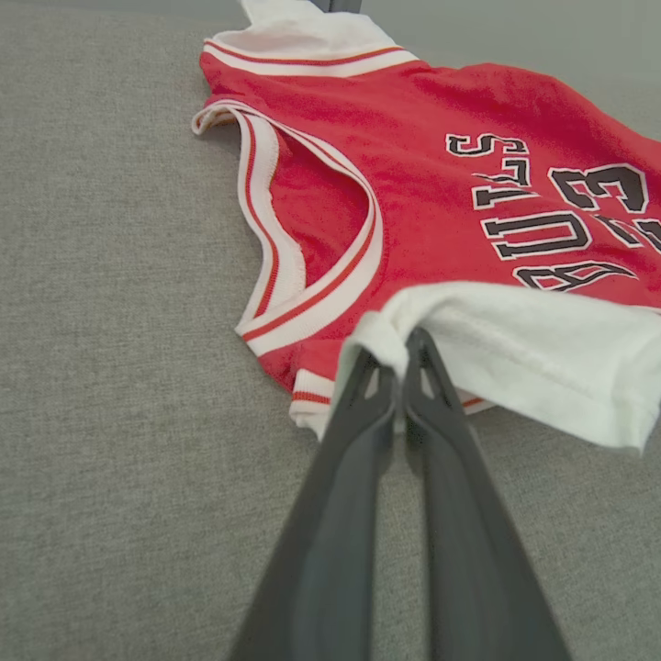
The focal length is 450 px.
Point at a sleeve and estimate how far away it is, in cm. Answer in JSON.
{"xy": [553, 353], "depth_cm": 12.4}
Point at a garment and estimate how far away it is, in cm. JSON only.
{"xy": [442, 102], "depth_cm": 32.7}
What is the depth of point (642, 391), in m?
0.129
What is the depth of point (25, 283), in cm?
18.0
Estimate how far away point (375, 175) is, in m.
0.253
